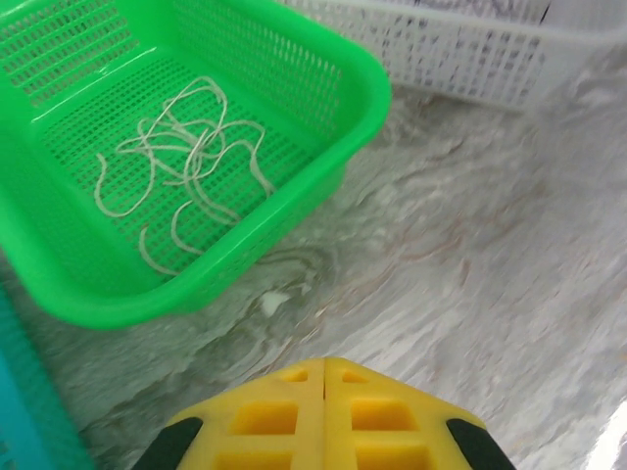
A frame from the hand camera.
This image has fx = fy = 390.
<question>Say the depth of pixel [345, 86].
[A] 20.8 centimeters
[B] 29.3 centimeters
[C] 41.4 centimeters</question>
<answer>[B] 29.3 centimeters</answer>
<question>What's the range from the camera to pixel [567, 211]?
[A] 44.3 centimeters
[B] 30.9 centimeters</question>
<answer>[B] 30.9 centimeters</answer>
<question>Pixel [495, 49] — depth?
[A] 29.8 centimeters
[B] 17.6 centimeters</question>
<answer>[A] 29.8 centimeters</answer>
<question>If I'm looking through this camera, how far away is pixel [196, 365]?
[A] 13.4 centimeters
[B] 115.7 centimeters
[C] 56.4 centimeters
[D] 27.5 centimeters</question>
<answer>[D] 27.5 centimeters</answer>
